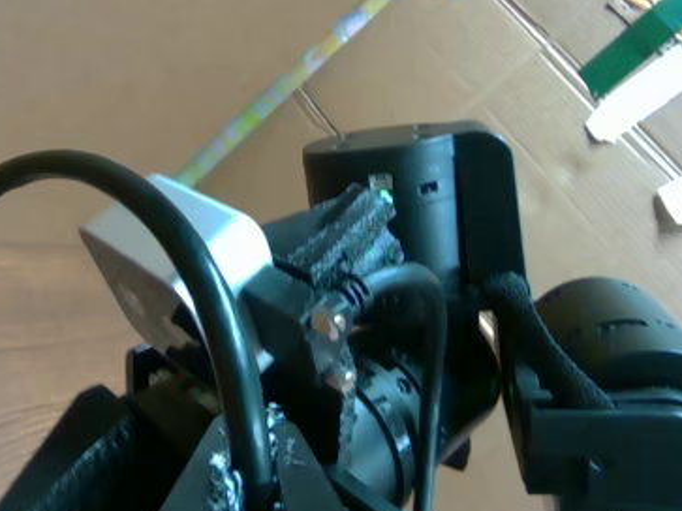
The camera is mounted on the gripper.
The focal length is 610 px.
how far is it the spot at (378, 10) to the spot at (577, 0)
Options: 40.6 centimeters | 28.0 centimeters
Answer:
28.0 centimeters
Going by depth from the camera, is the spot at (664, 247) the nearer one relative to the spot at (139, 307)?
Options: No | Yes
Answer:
No
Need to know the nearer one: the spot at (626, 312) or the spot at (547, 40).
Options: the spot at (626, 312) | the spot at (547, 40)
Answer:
the spot at (626, 312)
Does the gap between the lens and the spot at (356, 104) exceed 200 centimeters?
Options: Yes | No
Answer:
No
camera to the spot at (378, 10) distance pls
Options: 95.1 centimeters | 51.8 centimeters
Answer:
95.1 centimeters
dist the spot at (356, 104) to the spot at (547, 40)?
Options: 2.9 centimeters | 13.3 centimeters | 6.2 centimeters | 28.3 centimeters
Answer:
28.3 centimeters
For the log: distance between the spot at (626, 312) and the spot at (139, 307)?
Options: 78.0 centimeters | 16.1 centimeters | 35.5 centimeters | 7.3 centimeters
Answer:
16.1 centimeters
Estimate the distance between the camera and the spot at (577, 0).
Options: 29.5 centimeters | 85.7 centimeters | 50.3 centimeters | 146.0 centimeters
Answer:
85.7 centimeters
